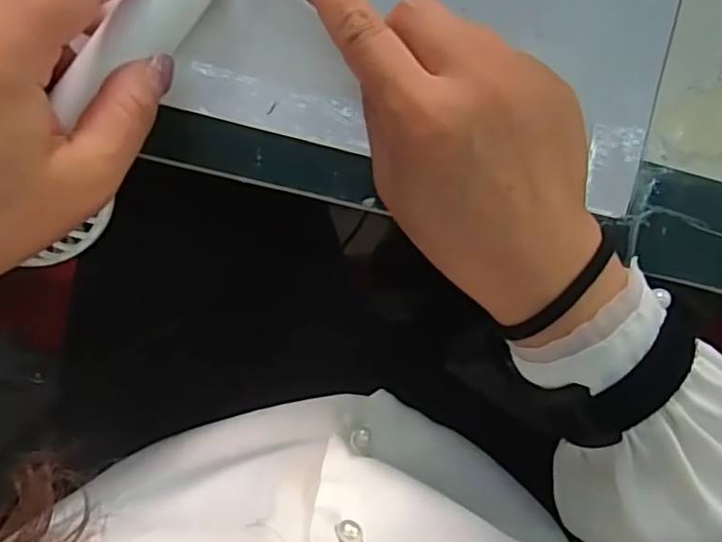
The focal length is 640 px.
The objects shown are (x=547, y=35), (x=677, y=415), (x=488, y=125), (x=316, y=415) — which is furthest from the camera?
(x=316, y=415)

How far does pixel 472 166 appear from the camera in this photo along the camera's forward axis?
0.215 meters

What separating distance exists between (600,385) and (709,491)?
60 mm

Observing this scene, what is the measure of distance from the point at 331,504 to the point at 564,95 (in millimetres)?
176

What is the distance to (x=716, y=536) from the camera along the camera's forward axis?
0.234m

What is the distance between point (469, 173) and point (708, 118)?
139 mm

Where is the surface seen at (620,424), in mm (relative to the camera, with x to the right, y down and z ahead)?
(104, 62, 244)

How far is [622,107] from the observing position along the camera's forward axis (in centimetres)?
27.5

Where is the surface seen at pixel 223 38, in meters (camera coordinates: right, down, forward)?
(-0.055, -0.097, 0.278)

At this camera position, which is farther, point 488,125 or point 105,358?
point 105,358

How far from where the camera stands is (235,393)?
37.0 cm

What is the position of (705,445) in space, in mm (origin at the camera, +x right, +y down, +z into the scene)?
(135, 69, 234)

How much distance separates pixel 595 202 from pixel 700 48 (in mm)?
85

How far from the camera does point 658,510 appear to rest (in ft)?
0.796

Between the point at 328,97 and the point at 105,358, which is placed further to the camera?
the point at 105,358

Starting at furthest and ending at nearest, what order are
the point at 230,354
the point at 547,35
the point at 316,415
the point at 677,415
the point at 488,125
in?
the point at 230,354 → the point at 316,415 → the point at 547,35 → the point at 677,415 → the point at 488,125

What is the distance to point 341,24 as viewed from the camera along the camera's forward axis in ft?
0.747

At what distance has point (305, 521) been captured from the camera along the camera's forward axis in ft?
0.765

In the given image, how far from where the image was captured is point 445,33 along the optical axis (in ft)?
0.729

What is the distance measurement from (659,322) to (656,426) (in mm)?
41

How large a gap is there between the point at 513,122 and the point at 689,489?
0.514ft

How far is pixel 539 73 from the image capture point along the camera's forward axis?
0.761 feet

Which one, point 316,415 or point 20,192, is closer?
point 20,192
